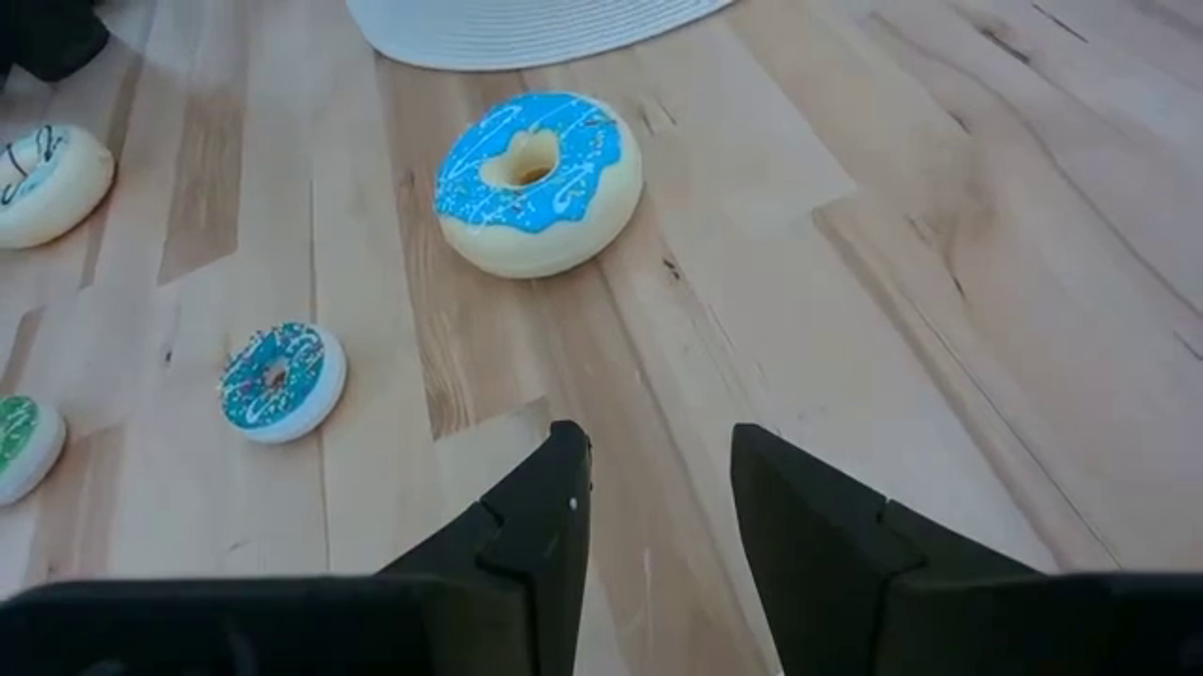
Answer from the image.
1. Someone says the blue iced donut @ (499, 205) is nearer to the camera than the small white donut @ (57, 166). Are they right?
yes
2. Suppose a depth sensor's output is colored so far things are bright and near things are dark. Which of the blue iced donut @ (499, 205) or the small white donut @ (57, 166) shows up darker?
the blue iced donut
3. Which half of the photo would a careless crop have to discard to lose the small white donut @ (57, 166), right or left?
left
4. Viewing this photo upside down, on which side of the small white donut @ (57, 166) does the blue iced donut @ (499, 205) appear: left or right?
left
